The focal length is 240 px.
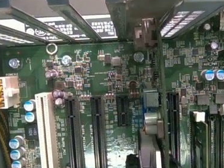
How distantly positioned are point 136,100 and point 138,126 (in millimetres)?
22

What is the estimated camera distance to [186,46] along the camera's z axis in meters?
0.189

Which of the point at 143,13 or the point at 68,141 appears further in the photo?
the point at 68,141

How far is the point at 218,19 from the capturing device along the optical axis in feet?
0.560

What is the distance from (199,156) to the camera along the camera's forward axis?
0.178 metres

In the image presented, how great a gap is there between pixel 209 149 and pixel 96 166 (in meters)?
0.096

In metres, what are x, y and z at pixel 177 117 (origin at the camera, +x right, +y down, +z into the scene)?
(0.053, 0.027, 0.187)

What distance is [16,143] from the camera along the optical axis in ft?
0.643

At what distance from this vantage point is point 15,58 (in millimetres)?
199

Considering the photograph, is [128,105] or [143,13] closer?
[143,13]

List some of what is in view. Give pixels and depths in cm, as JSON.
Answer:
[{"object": "motherboard", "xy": [97, 64], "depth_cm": 19.5}]

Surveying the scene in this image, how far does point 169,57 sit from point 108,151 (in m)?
0.094

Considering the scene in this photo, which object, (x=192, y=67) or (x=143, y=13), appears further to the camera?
(x=192, y=67)

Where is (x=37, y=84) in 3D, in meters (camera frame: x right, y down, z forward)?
(-0.060, 0.000, 0.199)

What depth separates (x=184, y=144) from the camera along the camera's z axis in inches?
7.58

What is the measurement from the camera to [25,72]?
0.199 m

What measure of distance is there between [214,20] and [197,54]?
0.098 ft

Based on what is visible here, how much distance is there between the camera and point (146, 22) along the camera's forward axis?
0.405 ft
